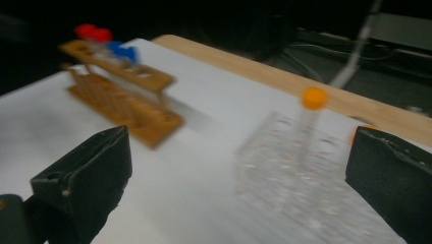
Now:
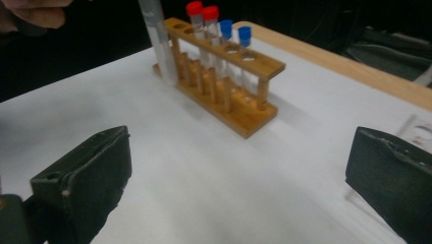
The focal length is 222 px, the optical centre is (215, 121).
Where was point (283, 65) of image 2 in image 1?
[172, 78]
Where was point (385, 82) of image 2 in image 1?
[287, 81]
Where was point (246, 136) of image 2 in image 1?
[153, 148]
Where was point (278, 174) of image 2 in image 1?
[179, 180]
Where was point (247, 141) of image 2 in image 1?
[155, 152]
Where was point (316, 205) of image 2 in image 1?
[209, 203]
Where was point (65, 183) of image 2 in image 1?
on the gripper
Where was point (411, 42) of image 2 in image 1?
[336, 39]
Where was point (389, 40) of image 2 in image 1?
[319, 38]
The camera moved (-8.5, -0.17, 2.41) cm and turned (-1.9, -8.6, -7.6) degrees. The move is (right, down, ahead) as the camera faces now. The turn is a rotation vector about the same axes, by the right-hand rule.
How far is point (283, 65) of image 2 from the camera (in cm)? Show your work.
In image 1: (172, 78)
Lens distortion: small
With the camera's turn undone = (172, 78) rotated by (1.9, 8.6, 7.6) degrees = (212, 68)
Disparity in x = 212 − 283 = -71 px
Pixels from centre = 212 − 215 = -3 px
Depth = (focal length × move right − pixels from centre × move ahead) / disparity = (222 × (-8.5) − (-3) × 2.41) / (-71) = (-1887 − (-7.23)) / (-71) = -1879.77 / (-71) = 26.5 cm
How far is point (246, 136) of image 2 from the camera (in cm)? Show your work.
In image 1: (153, 148)
Lens distortion: small
With the camera's turn undone = (153, 148) rotated by (1.9, 8.6, 7.6) degrees = (185, 134)
Disparity in x = 185 − 246 = -61 px
Pixels from centre = 185 − 215 = -30 px
Depth = (focal length × move right − pixels from centre × move ahead) / disparity = (222 × (-8.5) − (-30) × 2.41) / (-61) = (-1887 − (-72.3)) / (-61) = -1814.7 / (-61) = 29.7 cm
